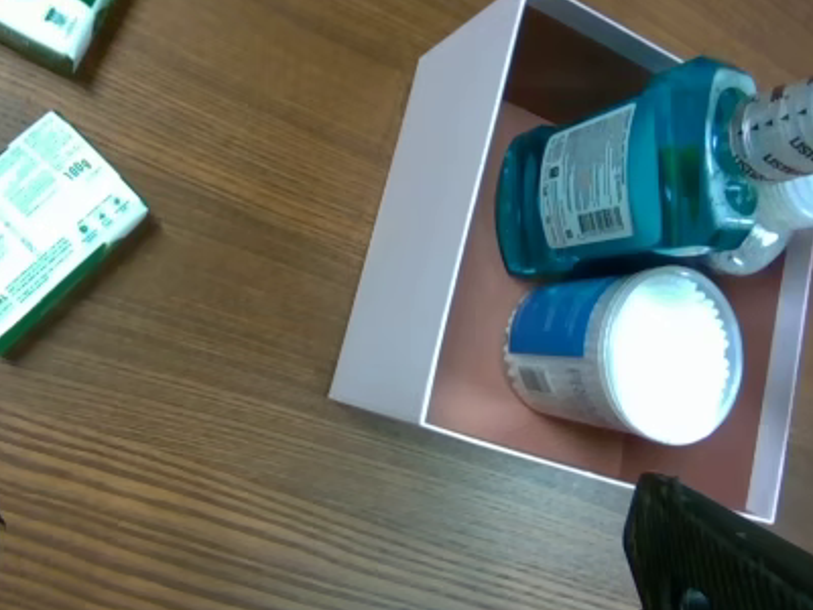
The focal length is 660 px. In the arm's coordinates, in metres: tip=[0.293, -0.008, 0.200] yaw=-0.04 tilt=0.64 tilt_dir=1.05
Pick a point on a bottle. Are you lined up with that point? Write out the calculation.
Bottle: pixel (631, 181)
Going straight down, the gripper lands at: (154, 391)
Error right in the picture ~ 0.179 m
Error up in the picture ~ 0.090 m
Picture right, in the arm's axes = (cos(yaw), sin(yaw)) = (cos(-0.04), sin(-0.04)) = (0.999, -0.040)
Picture up, in the arm's axes = (-sin(yaw), cos(yaw)) = (0.040, 0.999)
Move = error right * picture right + error up * picture up = 0.179 * (0.999, -0.040) + 0.090 * (0.040, 0.999) = (0.182, 0.083) m
Target = tip + move = (0.293, -0.008) + (0.182, 0.083) = (0.475, 0.075) m
Distance to move = sqrt(0.182**2 + 0.083**2) = 0.200 m
Lined up (within 0.02 m)? 0.200 >= 0.02, so no
